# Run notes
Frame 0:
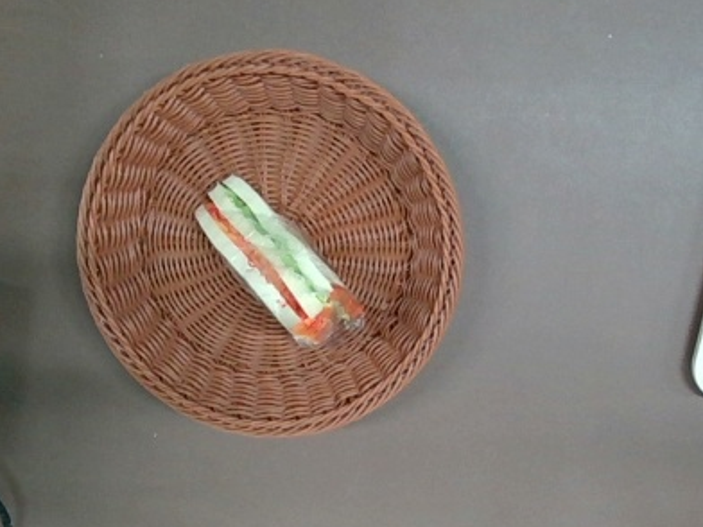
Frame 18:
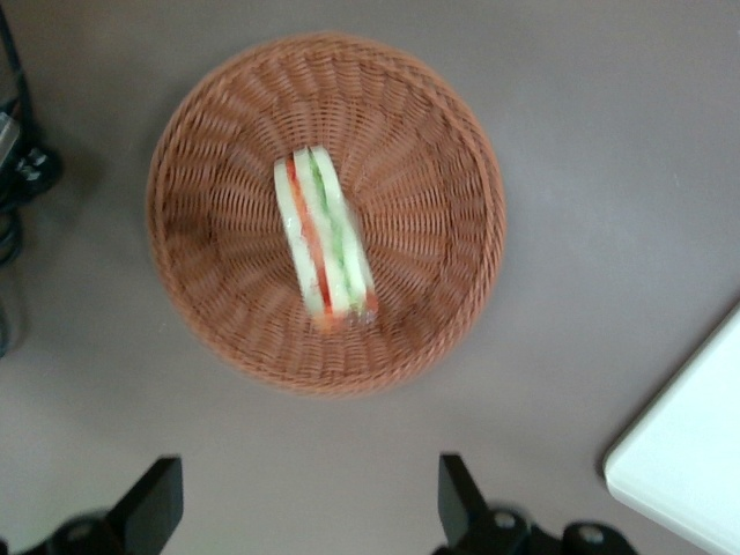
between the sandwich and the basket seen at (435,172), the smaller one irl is the sandwich.
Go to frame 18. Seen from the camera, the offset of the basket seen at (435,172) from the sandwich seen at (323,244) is 9.2 cm to the right, 7.0 cm up and 6.7 cm forward.
